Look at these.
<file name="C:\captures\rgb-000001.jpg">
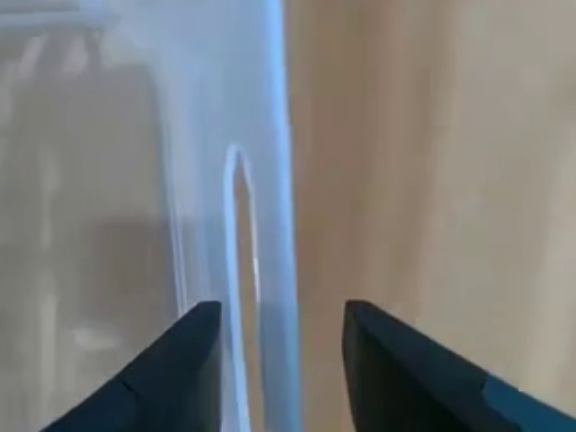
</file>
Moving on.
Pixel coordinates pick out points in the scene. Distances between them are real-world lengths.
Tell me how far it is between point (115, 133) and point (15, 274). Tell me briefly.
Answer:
Roughly 4.2 cm in a straight line.
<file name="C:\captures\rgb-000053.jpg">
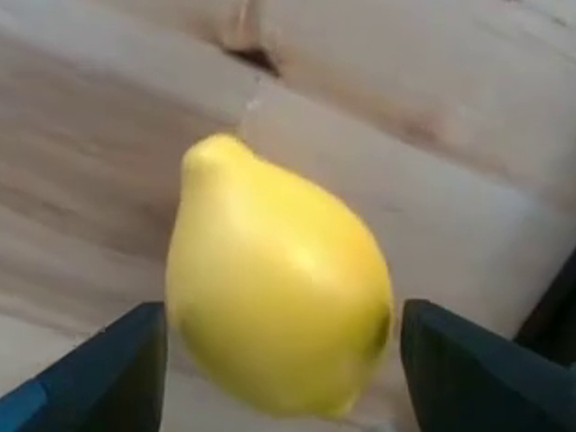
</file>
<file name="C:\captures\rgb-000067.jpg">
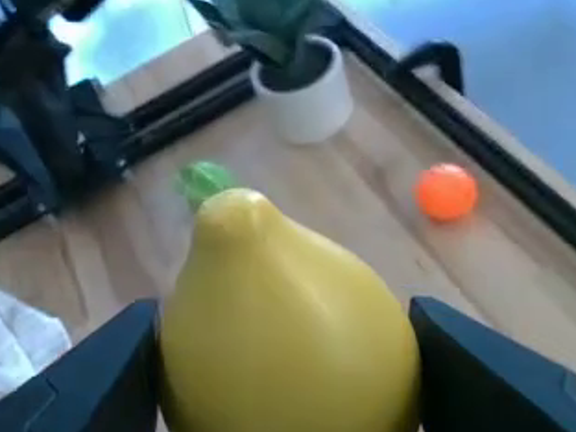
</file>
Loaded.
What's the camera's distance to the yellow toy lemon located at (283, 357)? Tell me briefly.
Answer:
8.5 cm, roughly.
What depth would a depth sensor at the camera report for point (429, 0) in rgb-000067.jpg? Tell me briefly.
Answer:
231.8 cm from the camera.
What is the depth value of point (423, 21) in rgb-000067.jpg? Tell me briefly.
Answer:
Approximately 225.3 cm.
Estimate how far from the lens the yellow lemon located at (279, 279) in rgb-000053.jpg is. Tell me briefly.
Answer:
10.7 cm, roughly.
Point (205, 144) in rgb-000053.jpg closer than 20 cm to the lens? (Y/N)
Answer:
Y
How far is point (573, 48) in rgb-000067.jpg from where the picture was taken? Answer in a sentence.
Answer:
The depth is 198.4 cm.
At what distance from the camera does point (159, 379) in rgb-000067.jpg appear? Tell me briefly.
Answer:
Close to 9.5 cm.
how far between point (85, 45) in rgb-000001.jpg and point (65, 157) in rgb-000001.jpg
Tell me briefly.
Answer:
Close to 2.7 cm.
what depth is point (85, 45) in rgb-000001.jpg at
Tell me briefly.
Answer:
Close to 13.9 cm.
